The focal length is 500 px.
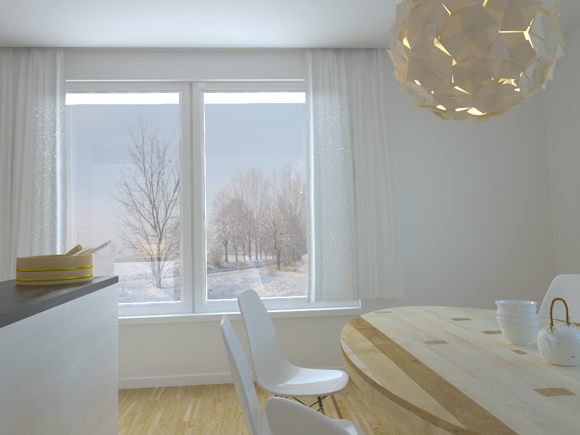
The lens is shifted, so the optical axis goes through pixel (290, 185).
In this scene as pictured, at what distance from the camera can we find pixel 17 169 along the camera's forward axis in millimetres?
3897

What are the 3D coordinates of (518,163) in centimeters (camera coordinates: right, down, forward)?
(198, -19, 434)

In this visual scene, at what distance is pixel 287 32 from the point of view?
385 cm

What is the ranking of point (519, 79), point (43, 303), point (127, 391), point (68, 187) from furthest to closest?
point (68, 187), point (127, 391), point (43, 303), point (519, 79)

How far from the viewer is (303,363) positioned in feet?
13.2

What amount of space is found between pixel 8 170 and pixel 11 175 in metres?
0.04

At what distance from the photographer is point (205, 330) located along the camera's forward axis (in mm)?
3998

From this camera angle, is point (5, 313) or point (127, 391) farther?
point (127, 391)

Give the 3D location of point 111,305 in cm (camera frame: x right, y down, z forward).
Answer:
(-101, 67, 282)

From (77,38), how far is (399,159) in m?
2.75

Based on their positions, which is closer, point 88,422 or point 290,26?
point 88,422

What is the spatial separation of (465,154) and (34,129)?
3.55 meters

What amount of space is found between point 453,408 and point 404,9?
1.38 m

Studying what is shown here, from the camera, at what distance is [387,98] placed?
4.30 meters

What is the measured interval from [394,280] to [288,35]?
2.13 meters

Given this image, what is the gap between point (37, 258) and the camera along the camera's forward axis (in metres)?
2.55

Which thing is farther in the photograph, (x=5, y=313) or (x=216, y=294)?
(x=216, y=294)

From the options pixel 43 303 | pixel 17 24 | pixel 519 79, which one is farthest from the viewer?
pixel 17 24

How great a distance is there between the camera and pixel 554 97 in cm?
425

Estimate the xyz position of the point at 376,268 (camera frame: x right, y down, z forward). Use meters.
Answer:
(0.69, 0.67, 4.03)

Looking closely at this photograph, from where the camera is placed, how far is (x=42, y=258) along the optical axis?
2548 mm

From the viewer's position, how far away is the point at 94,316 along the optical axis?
8.23ft

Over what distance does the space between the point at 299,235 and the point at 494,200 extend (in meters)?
1.70
